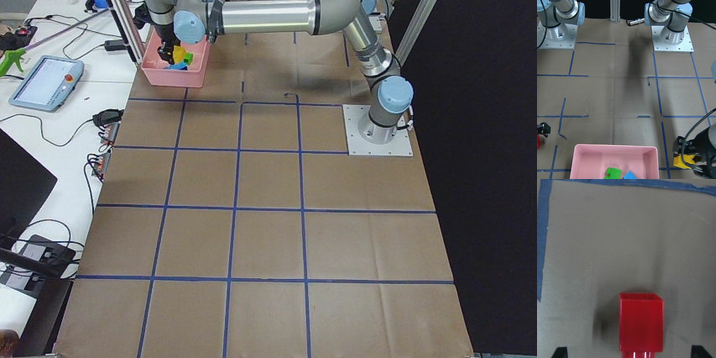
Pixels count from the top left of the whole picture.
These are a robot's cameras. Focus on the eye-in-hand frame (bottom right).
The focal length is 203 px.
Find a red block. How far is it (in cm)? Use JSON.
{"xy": [641, 331], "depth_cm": 14.1}
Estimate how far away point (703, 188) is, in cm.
16.7
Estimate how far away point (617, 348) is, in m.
0.176
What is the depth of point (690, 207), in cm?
16.8
